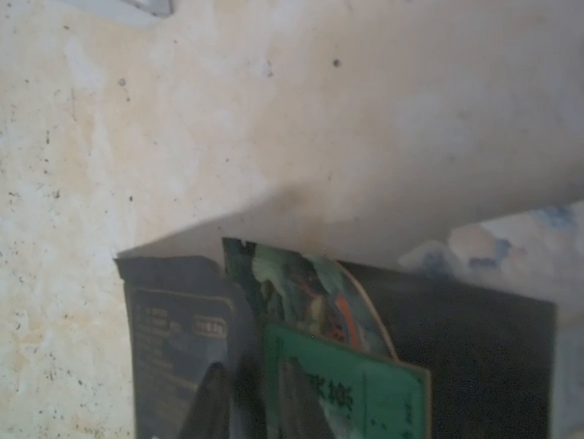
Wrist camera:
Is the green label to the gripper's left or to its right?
right

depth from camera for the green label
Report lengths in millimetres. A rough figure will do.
83

